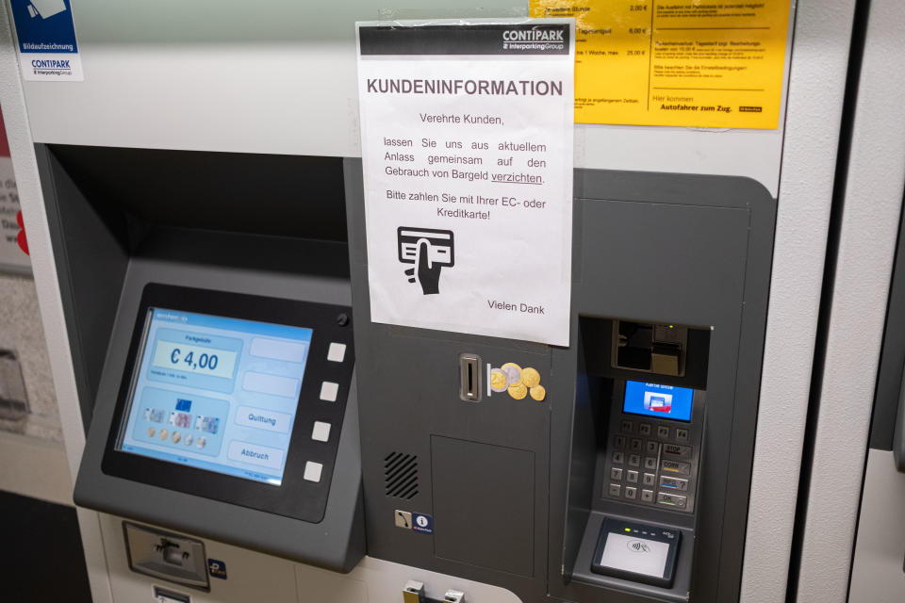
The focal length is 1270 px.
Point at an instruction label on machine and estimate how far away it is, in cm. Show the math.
Position in the image: (468, 174)
Opposite edges: (459, 22), (479, 333)
Apparent span = √((479 - 459)² + (333 - 22)²) = 312 px
Physical span ≈ 29.1 cm
Depth = focal length · physical span / apparent span = 1270 · 29.1 / 312 = 118.5 cm
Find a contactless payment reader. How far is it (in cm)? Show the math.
Position in the image: (636, 552)
Opposite edges: (597, 545), (675, 558)
Apparent span = √((675 - 597)² + (558 - 545)²) = 79 px
Physical span ≈ 7.8 cm
Depth = focal length · physical span / apparent span = 1270 · 7.8 / 79 = 125.4 cm
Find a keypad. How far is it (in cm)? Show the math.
Position in the image: (652, 464)
Opposite edges: (612, 436), (693, 494)
Apparent span = √((693 - 612)² + (494 - 436)²) = 100 px
Physical span ≈ 9.9 cm
Depth = focal length · physical span / apparent span = 1270 · 9.9 / 100 = 125.7 cm
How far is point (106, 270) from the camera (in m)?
1.460
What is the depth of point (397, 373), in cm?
127.7
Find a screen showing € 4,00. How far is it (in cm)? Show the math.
Position in the image: (215, 393)
Opposite edges: (130, 395), (300, 389)
Apparent span = √((300 - 130)² + (395 - 389)²) = 170 px
Physical span ≈ 18.9 cm
Depth = focal length · physical span / apparent span = 1270 · 18.9 / 170 = 141.2 cm
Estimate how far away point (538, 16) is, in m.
1.118
